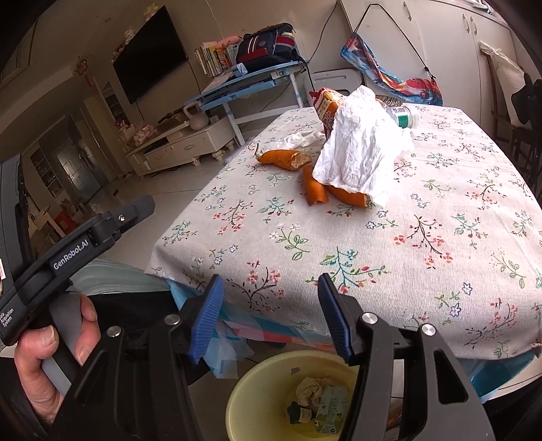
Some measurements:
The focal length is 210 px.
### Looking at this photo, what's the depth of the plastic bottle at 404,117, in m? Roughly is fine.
Roughly 0.24 m

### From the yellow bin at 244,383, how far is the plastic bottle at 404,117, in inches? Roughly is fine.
Roughly 18 in

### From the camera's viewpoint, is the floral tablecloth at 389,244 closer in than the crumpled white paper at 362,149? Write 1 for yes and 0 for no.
1

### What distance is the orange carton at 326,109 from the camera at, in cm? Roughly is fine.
Roughly 24 cm

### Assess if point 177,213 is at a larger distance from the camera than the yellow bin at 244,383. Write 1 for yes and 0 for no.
1

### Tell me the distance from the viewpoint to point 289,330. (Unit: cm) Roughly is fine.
Roughly 23 cm

